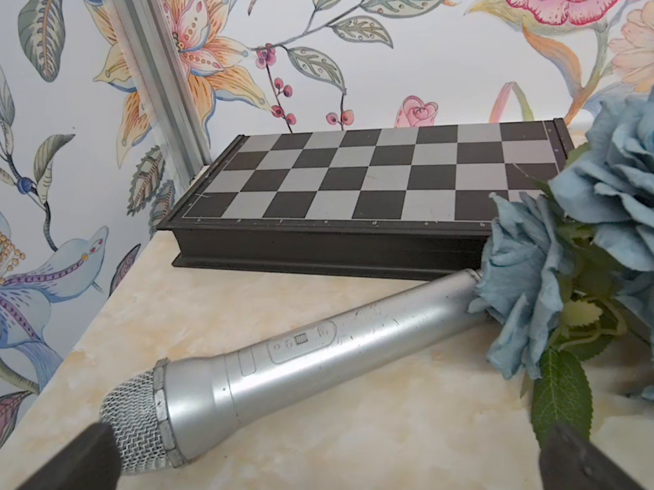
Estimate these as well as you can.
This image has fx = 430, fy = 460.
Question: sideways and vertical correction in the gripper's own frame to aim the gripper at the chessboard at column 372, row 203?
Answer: 3.1 cm to the right, then 5.6 cm down

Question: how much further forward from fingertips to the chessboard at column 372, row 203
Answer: 22.2 cm

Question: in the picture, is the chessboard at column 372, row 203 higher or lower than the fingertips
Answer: higher

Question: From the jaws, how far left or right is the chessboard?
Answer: 3.1 cm to the right

